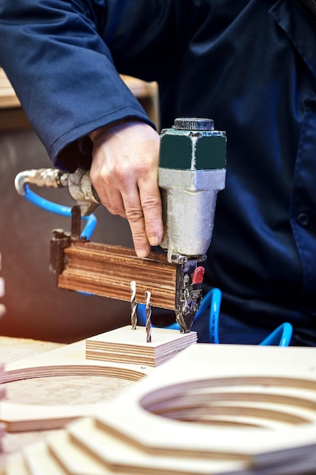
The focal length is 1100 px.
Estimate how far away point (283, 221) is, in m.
1.528
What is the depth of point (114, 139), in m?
1.364
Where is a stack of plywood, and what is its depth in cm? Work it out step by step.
Position in the image: (138, 345)
Edge pixels: (86, 348), (195, 342)
Size in the image = sqrt((195 - 86)^2 + (348 - 342)^2) = 109 px
True size ≈ 12.5 cm
Distance = focal length * true size / size in the image = 1100 * 12.5 / 109 = 126.1 cm
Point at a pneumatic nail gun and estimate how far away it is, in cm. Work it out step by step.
Position in the image: (180, 225)
Edge pixels: (70, 289), (224, 155)
Size in the image = sqrt((224 - 70)^2 + (289 - 155)^2) = 204 px
True size ≈ 24.0 cm
Distance = focal length * true size / size in the image = 1100 * 24.0 / 204 = 129.4 cm
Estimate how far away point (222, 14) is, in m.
1.567
